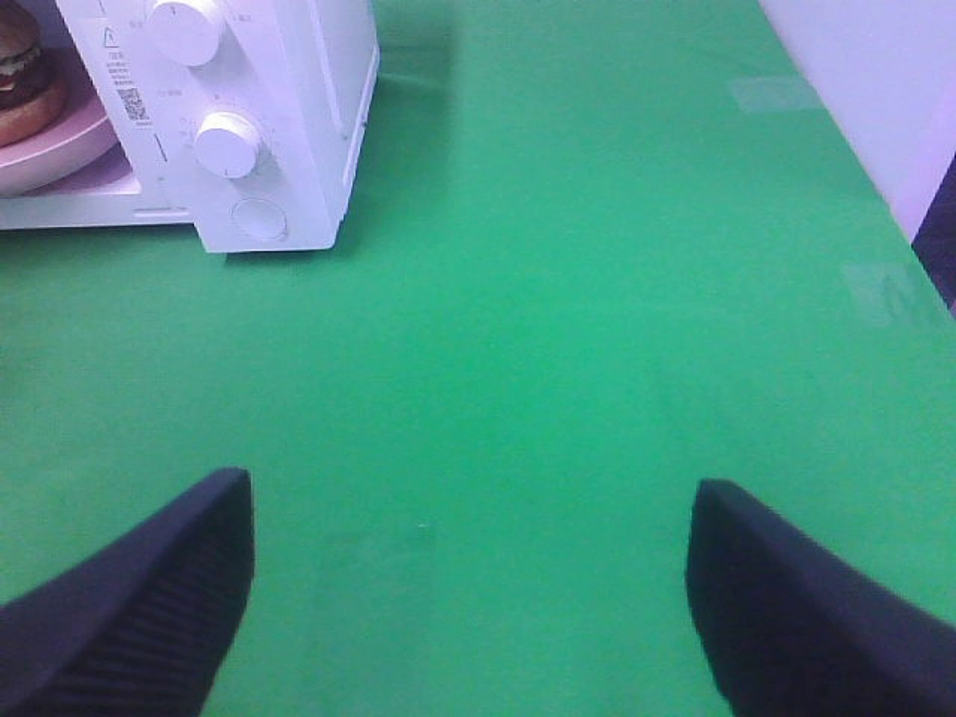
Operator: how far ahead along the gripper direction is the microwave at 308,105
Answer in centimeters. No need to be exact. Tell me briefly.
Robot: To be level with the microwave at 308,105, the gripper must still advance 38 cm.
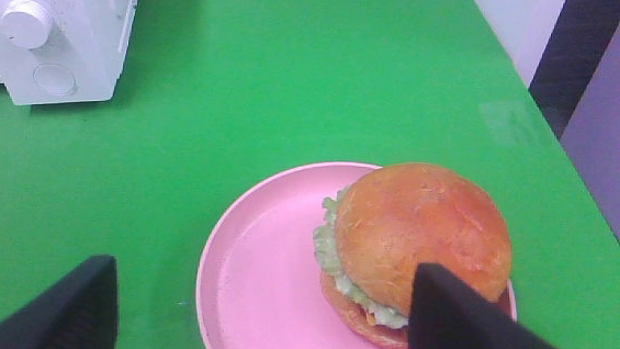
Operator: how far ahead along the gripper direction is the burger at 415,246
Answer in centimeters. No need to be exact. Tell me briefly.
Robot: To be level with the burger at 415,246, the gripper must still advance 17 cm.
